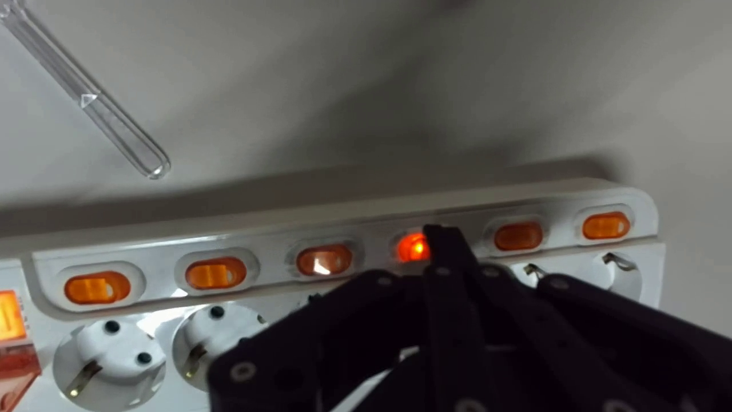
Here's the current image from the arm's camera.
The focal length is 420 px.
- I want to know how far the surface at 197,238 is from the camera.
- 15.5 cm
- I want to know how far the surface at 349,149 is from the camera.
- 19.3 cm
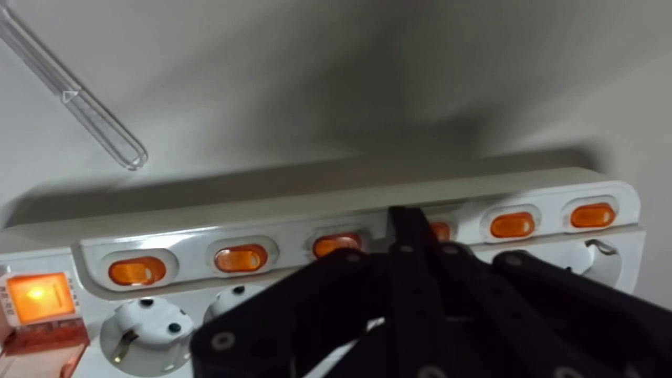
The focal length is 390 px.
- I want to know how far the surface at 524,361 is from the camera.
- 7.5 cm
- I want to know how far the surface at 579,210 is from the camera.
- 18.0 cm
